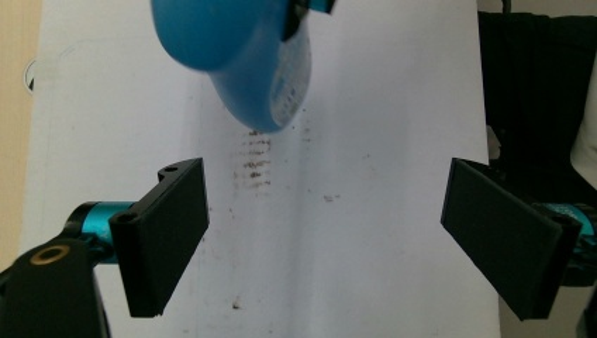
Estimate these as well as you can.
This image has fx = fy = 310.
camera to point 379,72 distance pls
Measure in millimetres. 322
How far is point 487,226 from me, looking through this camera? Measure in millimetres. 84
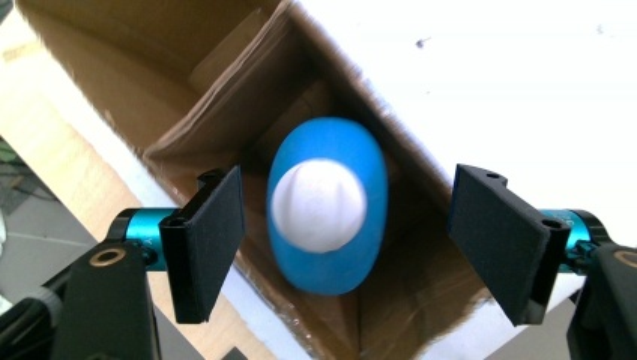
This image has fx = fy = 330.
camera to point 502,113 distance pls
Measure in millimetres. 282
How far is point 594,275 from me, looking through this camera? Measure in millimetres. 64
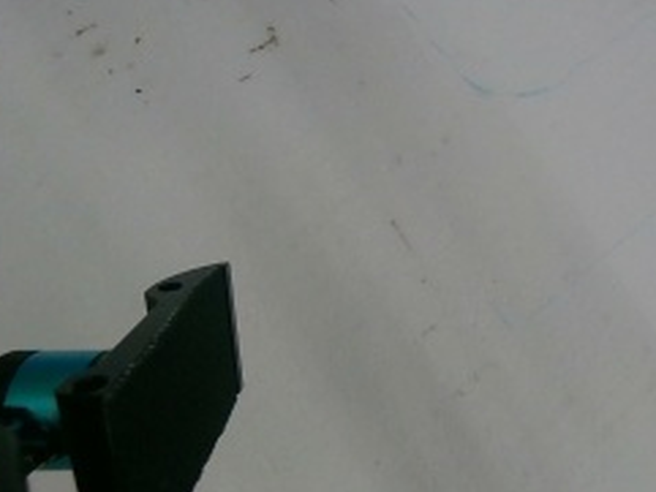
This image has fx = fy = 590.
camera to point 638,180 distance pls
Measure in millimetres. 251
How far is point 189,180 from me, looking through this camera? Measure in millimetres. 242
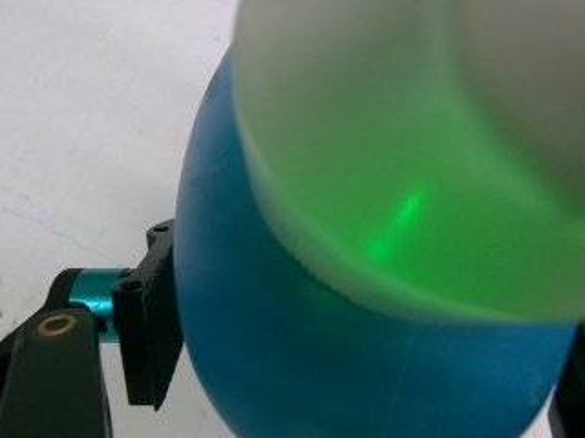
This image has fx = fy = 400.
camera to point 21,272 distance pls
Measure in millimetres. 202
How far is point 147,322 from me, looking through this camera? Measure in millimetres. 85
